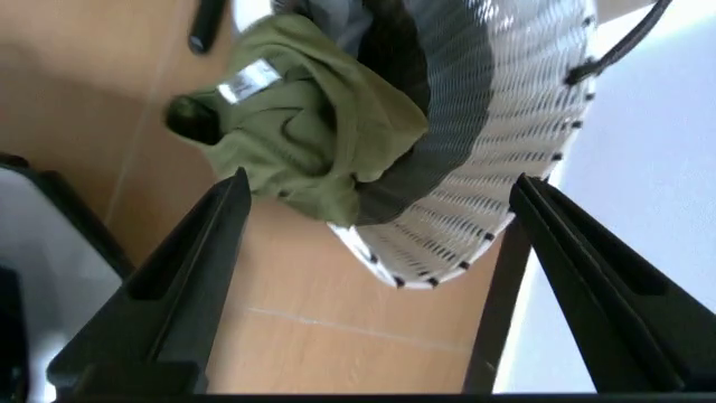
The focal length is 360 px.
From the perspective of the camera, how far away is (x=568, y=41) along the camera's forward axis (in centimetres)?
34.7

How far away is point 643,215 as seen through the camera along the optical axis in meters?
0.65

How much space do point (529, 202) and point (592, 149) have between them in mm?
714

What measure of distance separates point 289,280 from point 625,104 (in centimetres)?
75.1

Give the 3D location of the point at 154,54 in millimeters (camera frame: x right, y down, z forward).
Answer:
(-328, -243, 583)

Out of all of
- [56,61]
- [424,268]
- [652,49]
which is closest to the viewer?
[424,268]

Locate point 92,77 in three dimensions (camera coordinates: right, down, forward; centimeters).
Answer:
(-41.2, -19.6, 55.7)

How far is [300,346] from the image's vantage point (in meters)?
0.70

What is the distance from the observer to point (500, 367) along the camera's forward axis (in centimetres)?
78.2

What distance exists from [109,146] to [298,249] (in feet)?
1.16

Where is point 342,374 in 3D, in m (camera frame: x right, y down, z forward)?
(-0.027, 0.346, 0.733)

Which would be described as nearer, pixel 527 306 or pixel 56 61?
pixel 56 61

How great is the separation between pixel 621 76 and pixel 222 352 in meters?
0.95

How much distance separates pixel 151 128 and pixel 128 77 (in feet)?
0.28

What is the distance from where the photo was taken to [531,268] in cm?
77.6

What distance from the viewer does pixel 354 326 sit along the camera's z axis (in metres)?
0.74

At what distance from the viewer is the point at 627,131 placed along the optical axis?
0.71 meters

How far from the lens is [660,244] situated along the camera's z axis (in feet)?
2.02

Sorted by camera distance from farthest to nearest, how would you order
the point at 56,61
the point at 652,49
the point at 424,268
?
the point at 652,49 → the point at 56,61 → the point at 424,268

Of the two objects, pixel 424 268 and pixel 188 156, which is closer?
pixel 424 268

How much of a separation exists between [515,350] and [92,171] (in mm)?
865

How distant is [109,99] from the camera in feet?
1.86
